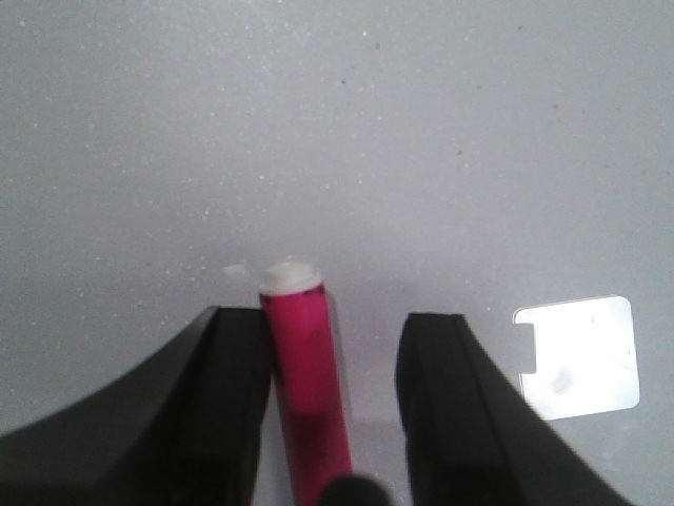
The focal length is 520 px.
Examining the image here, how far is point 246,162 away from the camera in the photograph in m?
0.13

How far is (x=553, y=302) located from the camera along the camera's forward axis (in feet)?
0.45

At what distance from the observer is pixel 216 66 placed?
132 millimetres

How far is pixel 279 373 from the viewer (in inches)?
4.83

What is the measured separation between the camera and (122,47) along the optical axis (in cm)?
13.2

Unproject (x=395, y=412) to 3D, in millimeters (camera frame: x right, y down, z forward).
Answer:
(15, 48, 137)

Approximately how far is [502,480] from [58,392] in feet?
0.38

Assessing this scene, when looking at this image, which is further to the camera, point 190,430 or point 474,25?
point 474,25

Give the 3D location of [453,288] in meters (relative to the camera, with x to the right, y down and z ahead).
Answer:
(0.030, 0.015, 0.135)

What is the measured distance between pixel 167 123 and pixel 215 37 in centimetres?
2.5

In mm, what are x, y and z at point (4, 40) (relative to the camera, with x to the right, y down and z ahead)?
(-84, -48, 132)

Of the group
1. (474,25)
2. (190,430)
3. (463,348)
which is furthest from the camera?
(474,25)

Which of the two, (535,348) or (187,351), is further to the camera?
(535,348)

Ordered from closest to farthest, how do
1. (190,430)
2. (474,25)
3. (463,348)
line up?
(190,430) < (463,348) < (474,25)

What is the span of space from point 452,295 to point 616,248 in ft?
0.14

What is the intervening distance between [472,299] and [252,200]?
0.206 ft

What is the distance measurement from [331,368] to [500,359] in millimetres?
46

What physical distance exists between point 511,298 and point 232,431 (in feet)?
0.28

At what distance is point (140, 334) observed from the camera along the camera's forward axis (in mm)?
136

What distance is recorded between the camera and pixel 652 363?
0.448 feet

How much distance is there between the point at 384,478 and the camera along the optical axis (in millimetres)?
138

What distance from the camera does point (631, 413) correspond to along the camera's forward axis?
0.450 ft

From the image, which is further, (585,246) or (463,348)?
(585,246)
